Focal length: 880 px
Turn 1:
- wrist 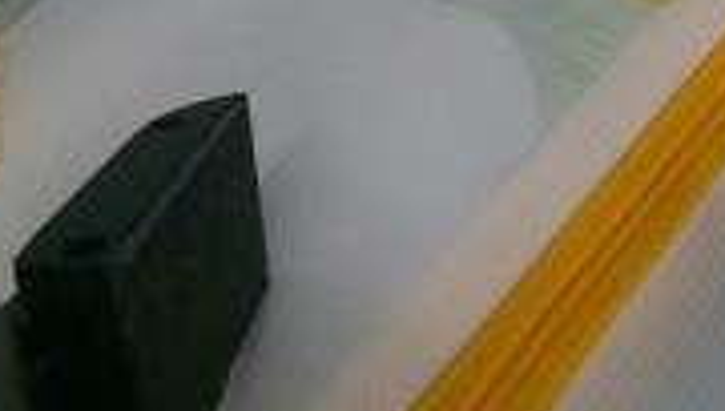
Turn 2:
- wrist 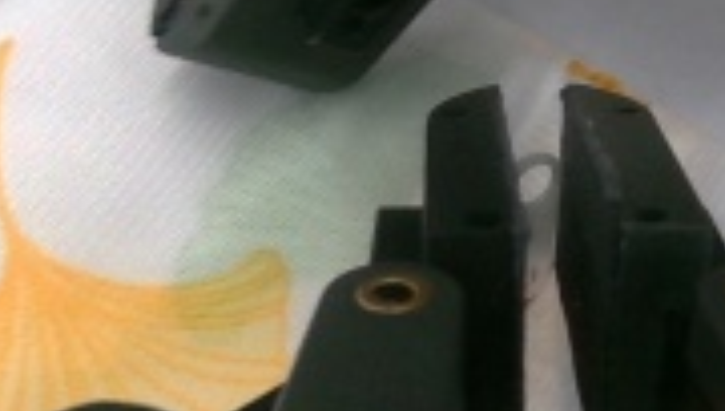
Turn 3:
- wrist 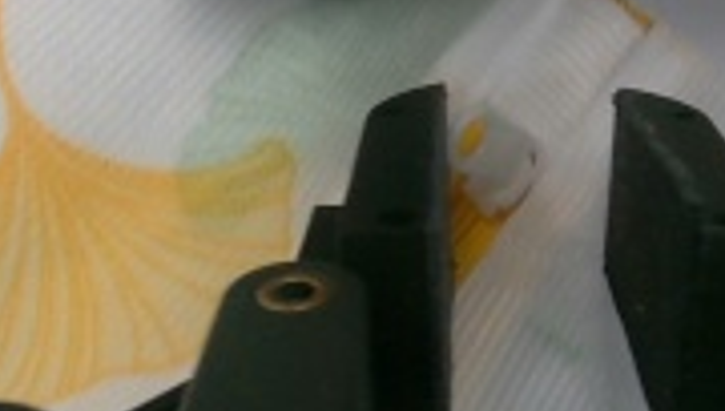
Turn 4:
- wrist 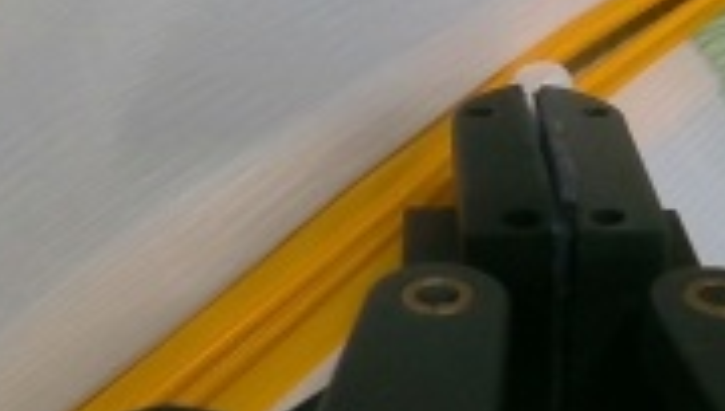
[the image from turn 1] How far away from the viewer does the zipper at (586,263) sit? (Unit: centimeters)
Approximately 10.6 cm
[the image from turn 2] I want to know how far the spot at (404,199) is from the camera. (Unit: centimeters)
Approximately 11.6 cm
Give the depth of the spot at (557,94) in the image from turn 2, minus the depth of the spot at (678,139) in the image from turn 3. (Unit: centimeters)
4.0 cm
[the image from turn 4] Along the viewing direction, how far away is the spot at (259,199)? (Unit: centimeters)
Approximately 11.6 cm
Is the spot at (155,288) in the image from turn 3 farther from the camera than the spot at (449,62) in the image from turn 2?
No
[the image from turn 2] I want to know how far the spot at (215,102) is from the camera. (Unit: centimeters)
Approximately 12.0 cm
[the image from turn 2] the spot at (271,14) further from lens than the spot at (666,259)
Yes
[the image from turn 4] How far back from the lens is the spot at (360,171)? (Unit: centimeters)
Approximately 12.1 cm
